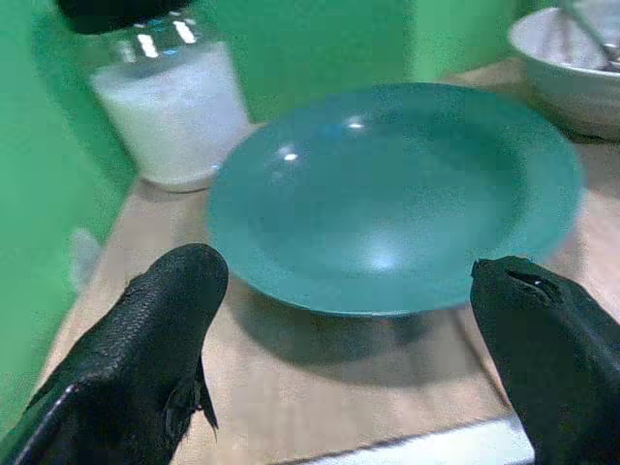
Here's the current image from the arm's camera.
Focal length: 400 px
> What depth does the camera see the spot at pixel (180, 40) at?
287mm
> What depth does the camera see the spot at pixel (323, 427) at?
181mm
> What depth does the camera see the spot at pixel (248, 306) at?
234mm
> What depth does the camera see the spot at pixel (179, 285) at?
75mm
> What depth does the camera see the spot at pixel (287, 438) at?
181mm
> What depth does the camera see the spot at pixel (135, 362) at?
60mm
